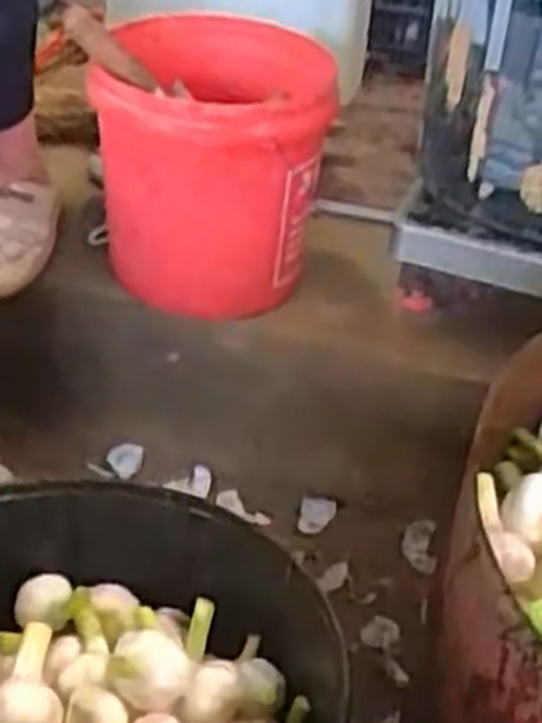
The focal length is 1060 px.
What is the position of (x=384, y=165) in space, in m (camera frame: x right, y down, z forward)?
(0.156, -0.261, 1.517)

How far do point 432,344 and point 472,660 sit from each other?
64.8 centimetres

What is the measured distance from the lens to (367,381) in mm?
1239

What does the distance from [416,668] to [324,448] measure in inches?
12.84

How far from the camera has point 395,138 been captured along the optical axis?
1.591m

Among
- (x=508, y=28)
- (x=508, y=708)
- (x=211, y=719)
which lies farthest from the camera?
(x=508, y=28)

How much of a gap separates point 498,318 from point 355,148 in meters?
0.428

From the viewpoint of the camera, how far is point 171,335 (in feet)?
4.172

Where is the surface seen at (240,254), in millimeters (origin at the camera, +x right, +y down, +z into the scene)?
(-34, -114, 1212)

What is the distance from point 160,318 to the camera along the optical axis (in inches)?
49.84

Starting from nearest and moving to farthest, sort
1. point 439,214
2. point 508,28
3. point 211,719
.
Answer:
point 211,719 < point 508,28 < point 439,214

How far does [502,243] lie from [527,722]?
2.333ft

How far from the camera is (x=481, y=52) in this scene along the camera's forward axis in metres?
1.115

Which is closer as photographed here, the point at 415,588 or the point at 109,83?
the point at 109,83

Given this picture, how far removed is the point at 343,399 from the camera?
4.154 feet

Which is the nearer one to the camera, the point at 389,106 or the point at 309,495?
the point at 309,495

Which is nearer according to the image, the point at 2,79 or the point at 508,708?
the point at 508,708

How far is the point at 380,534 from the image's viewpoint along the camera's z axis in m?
1.293

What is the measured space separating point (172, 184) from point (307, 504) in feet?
1.393

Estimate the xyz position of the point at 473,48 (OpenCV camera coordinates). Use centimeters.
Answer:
(20.1, -30.3, 111.9)

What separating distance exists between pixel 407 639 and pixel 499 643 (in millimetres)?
612

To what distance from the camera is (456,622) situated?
0.644 m

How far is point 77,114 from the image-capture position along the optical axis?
5.086ft
